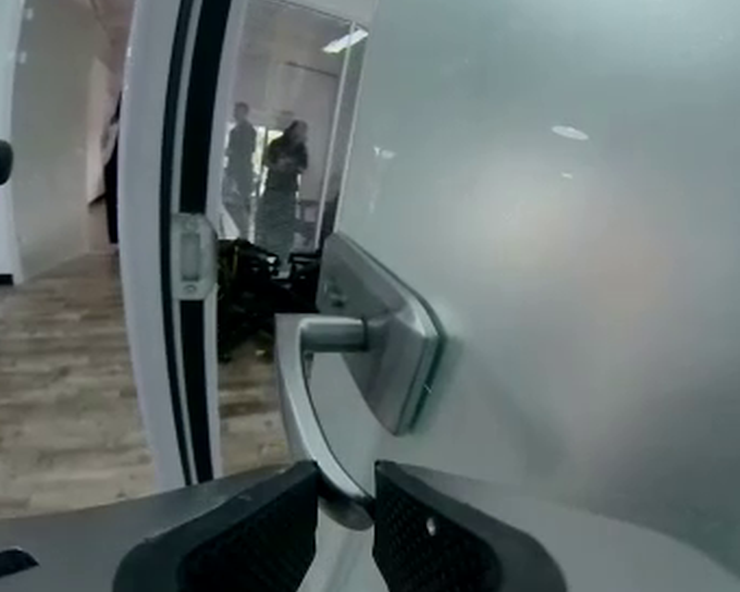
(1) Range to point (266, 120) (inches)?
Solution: 90 in
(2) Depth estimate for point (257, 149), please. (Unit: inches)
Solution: 92 in
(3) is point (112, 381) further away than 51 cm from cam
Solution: yes
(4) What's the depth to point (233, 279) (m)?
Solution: 1.83 m
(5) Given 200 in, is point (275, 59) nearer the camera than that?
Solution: yes
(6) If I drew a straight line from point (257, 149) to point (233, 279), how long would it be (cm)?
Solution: 117 cm
